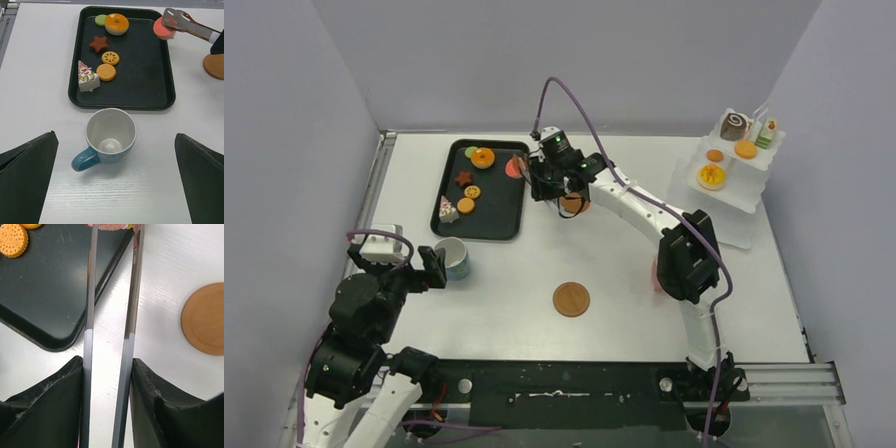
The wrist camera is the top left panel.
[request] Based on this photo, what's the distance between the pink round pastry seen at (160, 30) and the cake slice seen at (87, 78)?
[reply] Around 0.208 m, point to point.
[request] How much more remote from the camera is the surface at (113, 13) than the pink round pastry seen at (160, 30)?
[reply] The surface at (113, 13) is farther by 0.099 m.
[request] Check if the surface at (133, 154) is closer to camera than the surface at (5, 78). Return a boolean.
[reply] true
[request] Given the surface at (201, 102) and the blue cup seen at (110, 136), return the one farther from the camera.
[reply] The surface at (201, 102).
